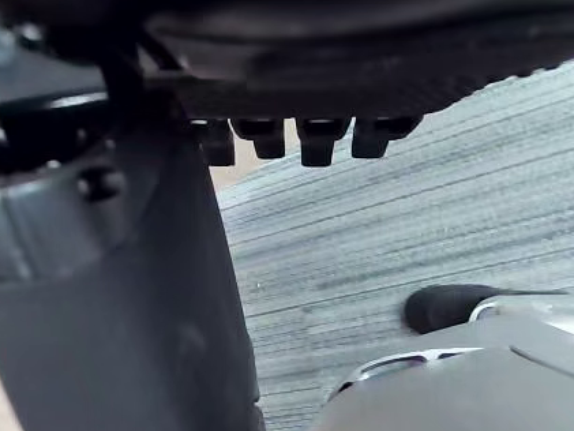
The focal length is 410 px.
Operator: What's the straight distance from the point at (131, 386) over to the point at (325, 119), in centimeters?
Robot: 7.5
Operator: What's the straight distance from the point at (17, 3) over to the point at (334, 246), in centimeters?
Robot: 57.9
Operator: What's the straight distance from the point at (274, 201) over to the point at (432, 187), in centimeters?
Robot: 22.9
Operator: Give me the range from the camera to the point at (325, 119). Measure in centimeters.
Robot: 10.4
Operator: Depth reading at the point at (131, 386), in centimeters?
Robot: 5.6
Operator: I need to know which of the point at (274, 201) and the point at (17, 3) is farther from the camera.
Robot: point at (274, 201)
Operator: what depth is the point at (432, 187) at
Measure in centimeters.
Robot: 58.4
